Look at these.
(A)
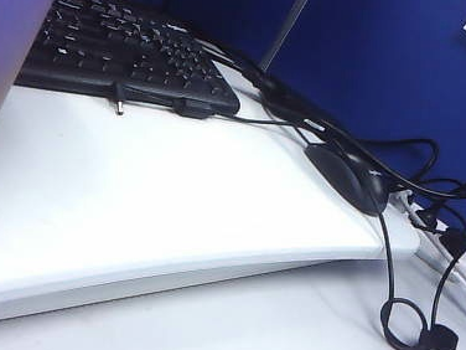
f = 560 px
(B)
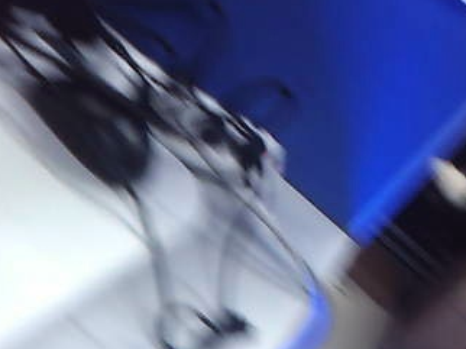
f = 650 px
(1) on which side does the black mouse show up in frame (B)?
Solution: Left.
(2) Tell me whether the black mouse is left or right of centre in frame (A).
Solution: Right.
